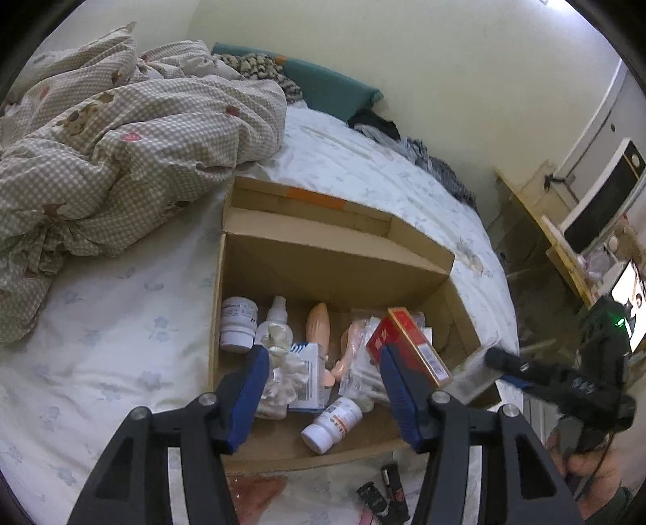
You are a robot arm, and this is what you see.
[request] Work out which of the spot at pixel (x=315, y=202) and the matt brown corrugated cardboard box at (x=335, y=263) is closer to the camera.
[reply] matt brown corrugated cardboard box at (x=335, y=263)
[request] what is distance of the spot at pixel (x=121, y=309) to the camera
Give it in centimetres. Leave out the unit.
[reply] 20.4
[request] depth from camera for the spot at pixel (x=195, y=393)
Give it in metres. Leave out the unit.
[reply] 0.191
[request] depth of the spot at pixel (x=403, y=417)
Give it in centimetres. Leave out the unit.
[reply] 8.0
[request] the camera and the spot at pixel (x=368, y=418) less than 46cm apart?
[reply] Yes
